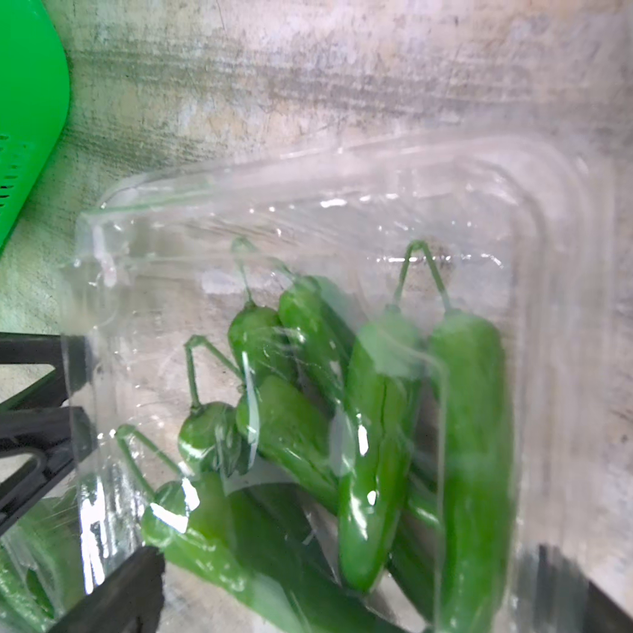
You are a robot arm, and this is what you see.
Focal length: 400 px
What translation, sideways and vertical only, points the jaws at the container at pixel (355, 440), in cm? Answer: right by 0.2 centimetres; up by 2.2 centimetres
From the fingertips, how far forward (along the gripper axis) is the container at pixel (355, 440), in cm? Answer: about 2.0 centimetres
